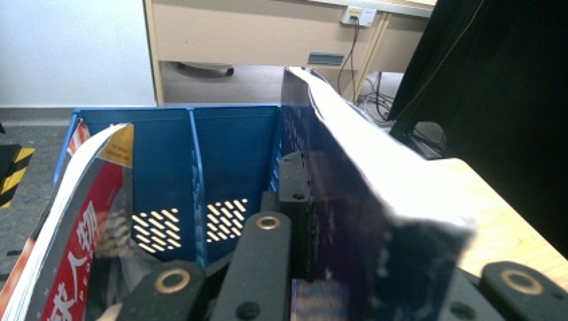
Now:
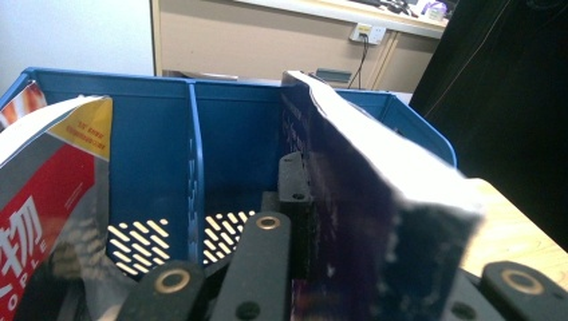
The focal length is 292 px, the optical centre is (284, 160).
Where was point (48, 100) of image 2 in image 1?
[91, 131]
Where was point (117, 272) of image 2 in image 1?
[140, 250]
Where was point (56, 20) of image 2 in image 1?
[53, 17]
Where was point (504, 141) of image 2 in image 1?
[491, 118]
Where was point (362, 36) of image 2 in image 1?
[353, 19]
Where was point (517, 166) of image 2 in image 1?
[503, 142]
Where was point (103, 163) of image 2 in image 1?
[128, 170]
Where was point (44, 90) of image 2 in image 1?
[87, 123]
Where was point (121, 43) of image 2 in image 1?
[117, 36]
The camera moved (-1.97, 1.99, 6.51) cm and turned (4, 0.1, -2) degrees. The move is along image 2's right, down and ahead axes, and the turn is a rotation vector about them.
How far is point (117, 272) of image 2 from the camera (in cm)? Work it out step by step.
In image 1: (140, 250)
Lens distortion: small
Without the rotation = (140, 250) rotated by (-4, -0.1, 2) degrees = (132, 268)
Shift in x = 132 - 117 = 15 px
Pixels from centre = 132 - 284 = -152 px
Depth = (focal length · move right - pixels from centre · move ahead) / shift = (292 · (-1.97) - (-152) · 6.51) / 15 = (-575.24 - (-989.52)) / 15 = 414.28 / 15 = 27.6 cm
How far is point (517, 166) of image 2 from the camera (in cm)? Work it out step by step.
In image 1: (503, 142)
Lens distortion: small
Without the rotation = (503, 142) rotated by (-4, -0.1, 2) degrees = (502, 170)
Shift in x = 502 - 517 = -15 px
Pixels from centre = 502 - 284 = 218 px
Depth = (focal length · move right - pixels from centre · move ahead) / shift = (292 · (-1.97) - 218 · 6.51) / (-15) = (-575.24 - 1419.18) / (-15) = -1994.42 / (-15) = 133.0 cm
